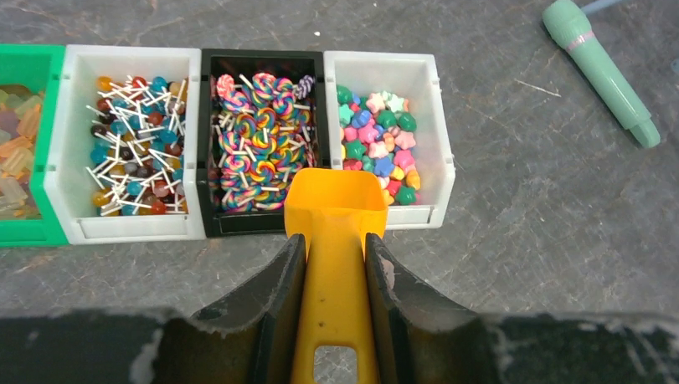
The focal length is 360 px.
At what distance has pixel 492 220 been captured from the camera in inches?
16.78

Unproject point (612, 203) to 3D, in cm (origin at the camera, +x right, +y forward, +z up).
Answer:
(34.7, 45.6, -1.5)

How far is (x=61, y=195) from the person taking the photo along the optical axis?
0.996 ft

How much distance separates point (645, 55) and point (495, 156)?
0.323 meters

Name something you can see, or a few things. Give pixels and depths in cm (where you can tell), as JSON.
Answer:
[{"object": "teal marker-like stick", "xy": [599, 69], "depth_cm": 48.4}, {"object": "orange scoop", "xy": [334, 207]}]

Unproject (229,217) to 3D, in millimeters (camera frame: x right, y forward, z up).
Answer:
(-104, 341, -24)

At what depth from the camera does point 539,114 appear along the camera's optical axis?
0.482 m

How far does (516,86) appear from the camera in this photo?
1.611 feet

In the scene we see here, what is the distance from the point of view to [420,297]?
8.4 cm

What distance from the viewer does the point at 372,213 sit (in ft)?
0.554

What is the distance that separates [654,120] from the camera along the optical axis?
0.505 m

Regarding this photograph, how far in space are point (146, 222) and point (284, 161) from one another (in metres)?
0.142

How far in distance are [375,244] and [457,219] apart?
0.318 meters

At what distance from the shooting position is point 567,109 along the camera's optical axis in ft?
1.610

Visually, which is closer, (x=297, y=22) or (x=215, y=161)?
(x=215, y=161)

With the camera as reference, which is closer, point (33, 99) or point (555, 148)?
point (33, 99)

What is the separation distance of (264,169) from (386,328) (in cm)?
30.5

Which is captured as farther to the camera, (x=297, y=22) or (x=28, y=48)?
(x=297, y=22)
